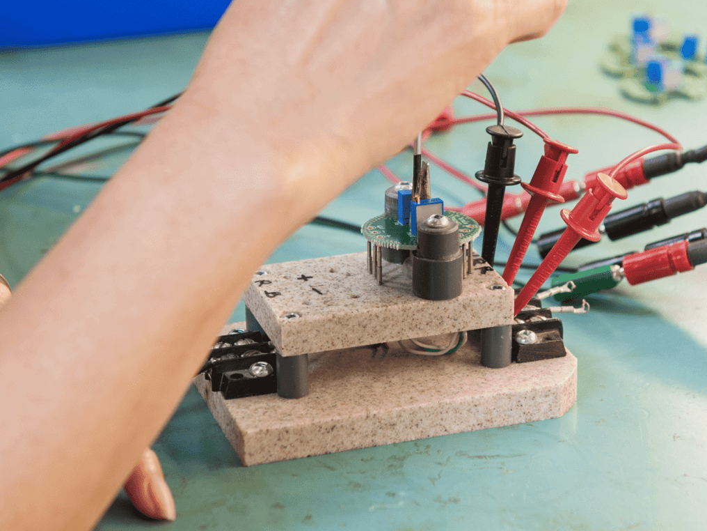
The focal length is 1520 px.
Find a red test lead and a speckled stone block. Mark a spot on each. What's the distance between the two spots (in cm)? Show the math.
Red test lead: at (575, 231), depth ~ 54.7 cm
Speckled stone block: at (392, 403), depth ~ 53.0 cm
Gap in the image plane ~ 8.8 cm
Depth gap = 54.7 - 53.0 = 1.7 cm
Straight-line distance = sqrt(gap in the image plane**2 + depth gap**2) = sqrt(8.8**2 + 1.7**2) = 9.0 cm
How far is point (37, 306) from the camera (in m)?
0.37
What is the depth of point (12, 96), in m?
0.88
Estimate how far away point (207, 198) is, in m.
0.38
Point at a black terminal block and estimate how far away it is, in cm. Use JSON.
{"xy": [239, 363], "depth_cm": 54.1}
